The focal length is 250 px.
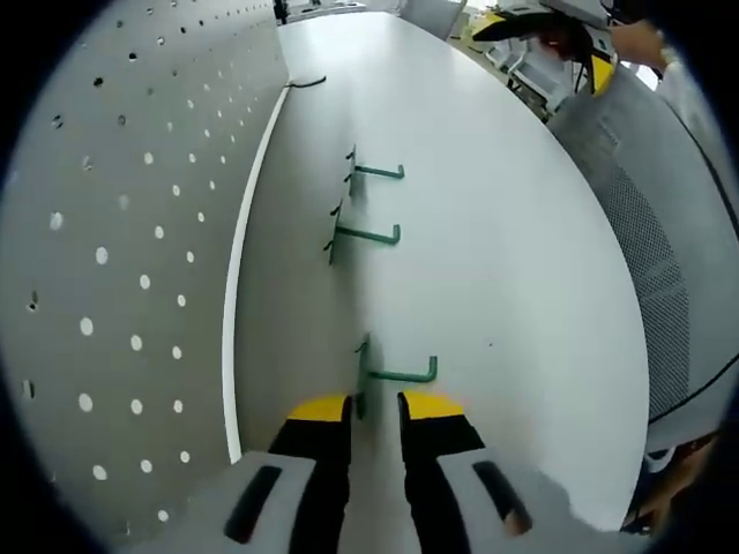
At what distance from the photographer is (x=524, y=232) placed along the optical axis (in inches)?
6.19

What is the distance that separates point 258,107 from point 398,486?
1.071ft

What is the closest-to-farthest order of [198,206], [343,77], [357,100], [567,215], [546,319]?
[198,206] < [546,319] < [567,215] < [357,100] < [343,77]

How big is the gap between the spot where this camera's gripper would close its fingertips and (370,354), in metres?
0.012

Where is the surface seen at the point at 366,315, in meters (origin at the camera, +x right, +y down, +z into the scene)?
(-0.003, 0.019, 0.140)

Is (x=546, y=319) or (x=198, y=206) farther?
(x=546, y=319)

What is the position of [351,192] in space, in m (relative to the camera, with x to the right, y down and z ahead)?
(-0.015, -0.067, 0.172)

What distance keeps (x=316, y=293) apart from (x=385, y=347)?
52 mm

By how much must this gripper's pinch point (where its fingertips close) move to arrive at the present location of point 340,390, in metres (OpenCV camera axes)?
(-0.015, 0.009, 0.000)

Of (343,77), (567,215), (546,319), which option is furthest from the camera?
(343,77)

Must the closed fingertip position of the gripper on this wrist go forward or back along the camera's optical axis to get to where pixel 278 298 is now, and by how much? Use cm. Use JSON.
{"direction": "forward", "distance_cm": 2.1}

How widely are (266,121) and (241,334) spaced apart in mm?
217

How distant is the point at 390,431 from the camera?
115 millimetres

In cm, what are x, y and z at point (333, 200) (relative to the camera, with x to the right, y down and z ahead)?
(-2.9, -6.0, 17.1)

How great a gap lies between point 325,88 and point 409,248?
276 millimetres

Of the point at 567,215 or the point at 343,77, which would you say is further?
the point at 343,77

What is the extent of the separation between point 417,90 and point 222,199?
0.886 feet

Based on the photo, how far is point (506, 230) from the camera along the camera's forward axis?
0.158 meters

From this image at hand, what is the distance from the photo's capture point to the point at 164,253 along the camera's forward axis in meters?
0.082

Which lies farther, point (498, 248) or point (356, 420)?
point (498, 248)

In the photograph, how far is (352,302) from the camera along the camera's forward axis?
5.61 inches

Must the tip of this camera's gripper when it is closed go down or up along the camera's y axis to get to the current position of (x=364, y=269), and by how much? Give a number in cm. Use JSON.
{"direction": "up", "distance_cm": 5.8}

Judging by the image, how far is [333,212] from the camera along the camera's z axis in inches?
6.43

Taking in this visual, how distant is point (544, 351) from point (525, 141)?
227mm

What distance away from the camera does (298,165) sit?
18.8 cm

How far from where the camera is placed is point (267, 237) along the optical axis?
0.530 ft

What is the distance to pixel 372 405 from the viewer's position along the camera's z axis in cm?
12.1
